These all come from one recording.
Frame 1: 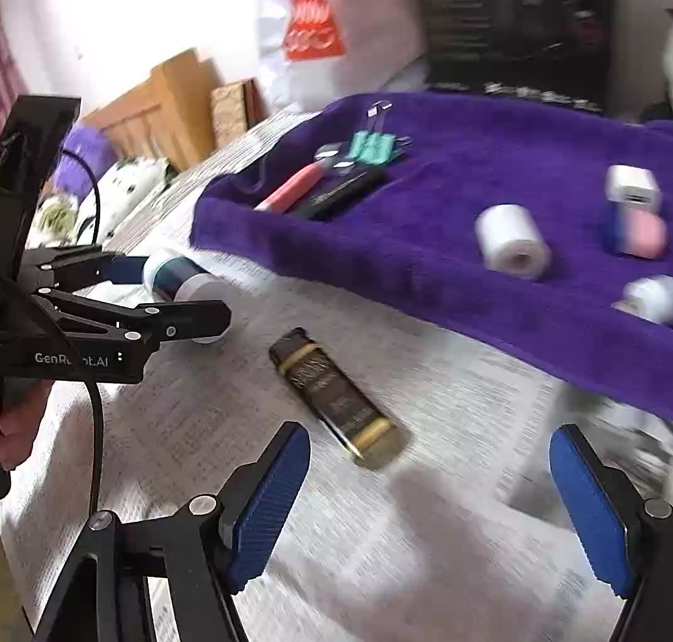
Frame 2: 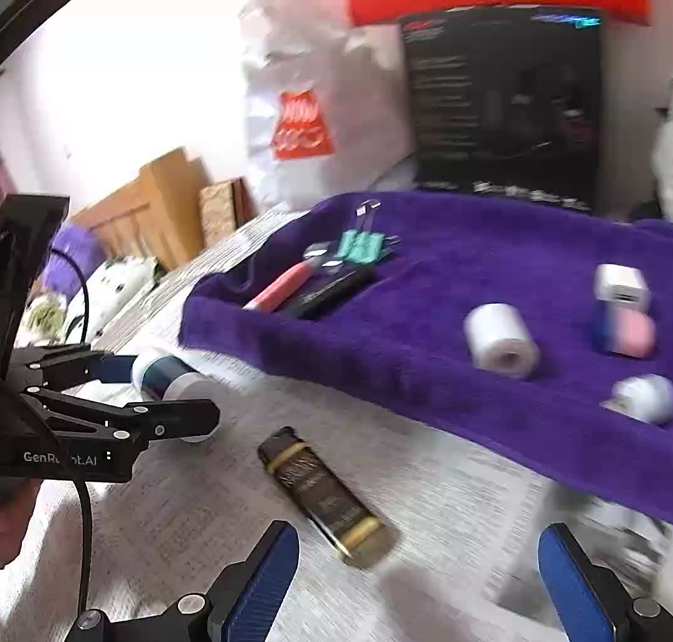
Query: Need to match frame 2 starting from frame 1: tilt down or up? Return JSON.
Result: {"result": "up"}
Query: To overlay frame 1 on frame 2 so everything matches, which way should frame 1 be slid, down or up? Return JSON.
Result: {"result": "down"}
